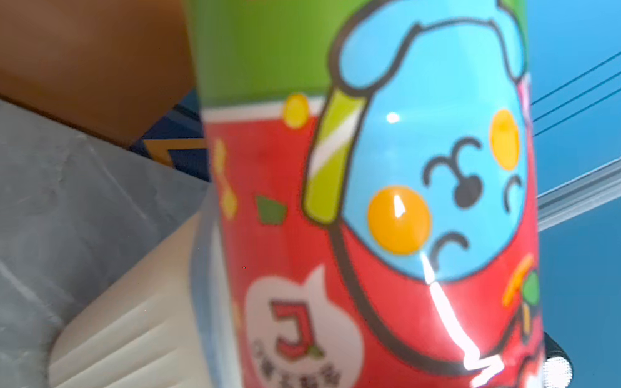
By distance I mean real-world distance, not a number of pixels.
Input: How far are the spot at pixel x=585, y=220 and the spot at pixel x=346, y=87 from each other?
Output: 31.0 inches
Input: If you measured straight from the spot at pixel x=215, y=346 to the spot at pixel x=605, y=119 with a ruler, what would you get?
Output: 23.5 inches
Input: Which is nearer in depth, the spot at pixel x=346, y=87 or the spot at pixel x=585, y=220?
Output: the spot at pixel x=346, y=87
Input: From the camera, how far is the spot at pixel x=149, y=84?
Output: 18.3 inches
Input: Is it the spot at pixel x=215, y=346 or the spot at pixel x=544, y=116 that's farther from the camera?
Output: the spot at pixel x=544, y=116
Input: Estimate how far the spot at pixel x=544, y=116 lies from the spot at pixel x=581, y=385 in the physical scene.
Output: 16.2 inches
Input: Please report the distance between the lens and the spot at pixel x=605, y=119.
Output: 21.2 inches
